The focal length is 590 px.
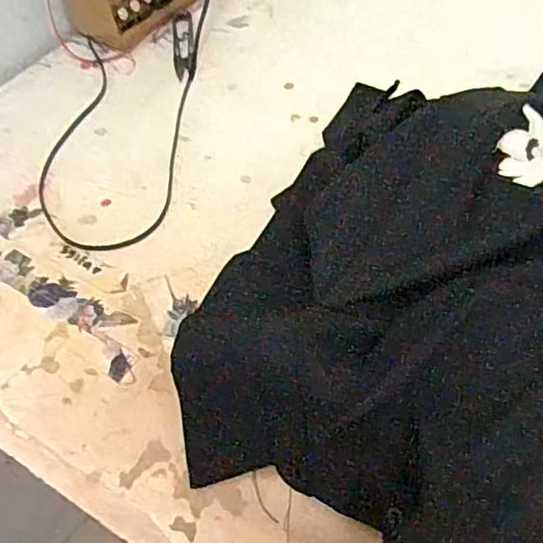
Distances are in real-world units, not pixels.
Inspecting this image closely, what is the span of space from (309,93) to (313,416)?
1.159ft

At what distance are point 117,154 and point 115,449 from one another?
287mm

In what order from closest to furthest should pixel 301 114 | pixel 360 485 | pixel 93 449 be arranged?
pixel 360 485, pixel 93 449, pixel 301 114

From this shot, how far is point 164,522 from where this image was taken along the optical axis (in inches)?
14.54

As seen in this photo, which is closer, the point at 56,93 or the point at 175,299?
the point at 175,299

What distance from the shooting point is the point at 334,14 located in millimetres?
678

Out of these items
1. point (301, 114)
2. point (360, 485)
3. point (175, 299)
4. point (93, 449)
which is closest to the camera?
point (360, 485)

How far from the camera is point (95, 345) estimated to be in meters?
0.458

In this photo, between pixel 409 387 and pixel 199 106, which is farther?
pixel 199 106

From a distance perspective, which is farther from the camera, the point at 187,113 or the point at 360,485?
the point at 187,113

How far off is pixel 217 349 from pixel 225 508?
103 millimetres

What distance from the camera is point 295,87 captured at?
2.019ft

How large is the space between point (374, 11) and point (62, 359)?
49.2 cm

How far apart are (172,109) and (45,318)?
0.247 meters

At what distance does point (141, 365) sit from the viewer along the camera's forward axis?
0.443m

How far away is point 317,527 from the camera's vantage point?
356 mm

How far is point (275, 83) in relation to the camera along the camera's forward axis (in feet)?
2.042

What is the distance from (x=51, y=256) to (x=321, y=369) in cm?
25.9

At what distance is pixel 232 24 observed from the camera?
2.250 ft

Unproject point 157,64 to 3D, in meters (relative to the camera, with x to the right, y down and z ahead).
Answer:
(-0.114, -0.211, 0.652)

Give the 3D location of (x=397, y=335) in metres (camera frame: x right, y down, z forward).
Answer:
(0.086, 0.044, 0.392)

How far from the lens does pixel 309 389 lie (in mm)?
391

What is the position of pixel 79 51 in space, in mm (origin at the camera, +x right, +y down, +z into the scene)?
(-198, -226, 670)
